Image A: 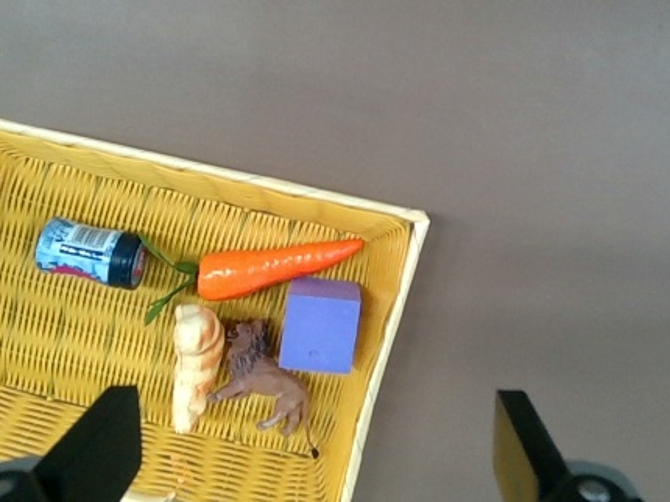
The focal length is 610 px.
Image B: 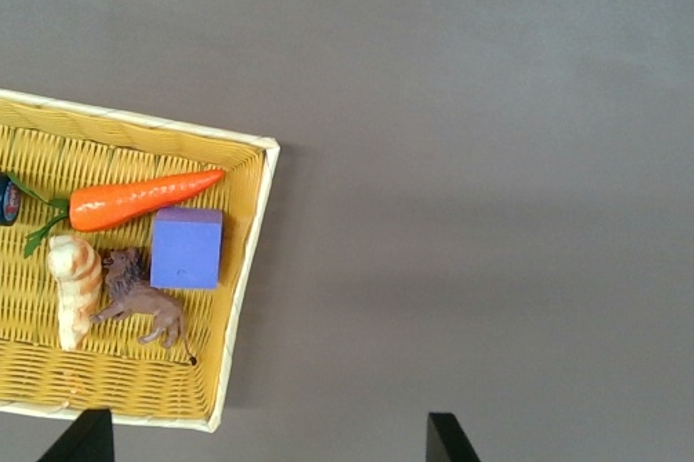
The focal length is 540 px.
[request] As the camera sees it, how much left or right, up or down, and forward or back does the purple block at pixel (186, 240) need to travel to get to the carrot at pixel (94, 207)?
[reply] 8.6 centimetres left, 3.0 centimetres up, 0.8 centimetres forward
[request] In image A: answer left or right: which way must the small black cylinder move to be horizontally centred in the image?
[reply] right
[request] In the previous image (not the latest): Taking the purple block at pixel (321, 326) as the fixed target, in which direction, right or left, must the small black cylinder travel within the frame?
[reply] right
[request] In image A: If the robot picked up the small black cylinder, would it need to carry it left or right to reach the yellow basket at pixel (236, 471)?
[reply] right
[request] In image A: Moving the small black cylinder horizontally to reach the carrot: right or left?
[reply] right
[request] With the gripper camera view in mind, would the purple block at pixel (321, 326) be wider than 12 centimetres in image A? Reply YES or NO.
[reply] NO
